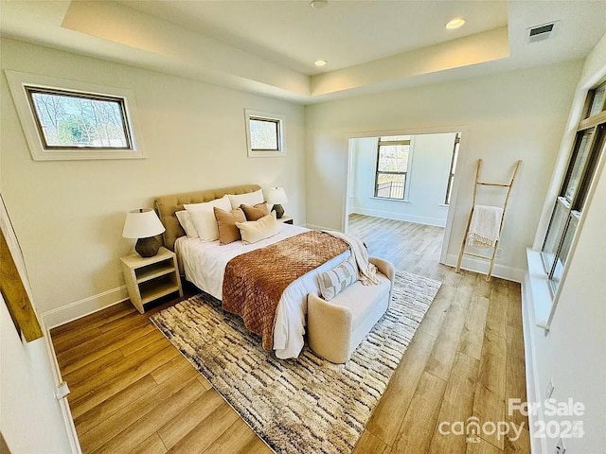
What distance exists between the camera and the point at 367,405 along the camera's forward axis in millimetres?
1612

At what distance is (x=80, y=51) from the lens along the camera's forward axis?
83.3 inches

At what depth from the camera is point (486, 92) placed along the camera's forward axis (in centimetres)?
287

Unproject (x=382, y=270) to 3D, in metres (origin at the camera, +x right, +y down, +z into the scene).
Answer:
(0.82, 0.45, 2.51)

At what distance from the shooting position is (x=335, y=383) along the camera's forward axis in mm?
1769

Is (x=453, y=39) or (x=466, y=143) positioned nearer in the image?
(x=453, y=39)

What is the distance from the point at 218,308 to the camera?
8.59 feet

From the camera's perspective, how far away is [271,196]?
3.87m

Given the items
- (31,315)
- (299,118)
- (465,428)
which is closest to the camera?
(31,315)

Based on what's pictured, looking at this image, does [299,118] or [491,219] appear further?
[299,118]

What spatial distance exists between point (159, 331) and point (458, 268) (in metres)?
3.73

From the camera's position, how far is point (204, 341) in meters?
2.16

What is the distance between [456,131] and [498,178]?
30.5 inches

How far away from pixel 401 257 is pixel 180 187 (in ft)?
11.2

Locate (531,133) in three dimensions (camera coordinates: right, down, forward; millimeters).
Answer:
(2572, -1049, 2715)

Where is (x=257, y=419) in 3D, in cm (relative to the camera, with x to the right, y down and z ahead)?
(-29, 123, 154)

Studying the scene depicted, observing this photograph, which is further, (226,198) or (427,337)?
(226,198)

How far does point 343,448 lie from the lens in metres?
1.38

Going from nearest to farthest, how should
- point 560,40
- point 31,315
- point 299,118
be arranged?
point 31,315, point 560,40, point 299,118

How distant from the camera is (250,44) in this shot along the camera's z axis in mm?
2666

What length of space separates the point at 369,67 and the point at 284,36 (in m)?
1.24

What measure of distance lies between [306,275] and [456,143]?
480 cm

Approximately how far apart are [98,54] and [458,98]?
12.9 feet
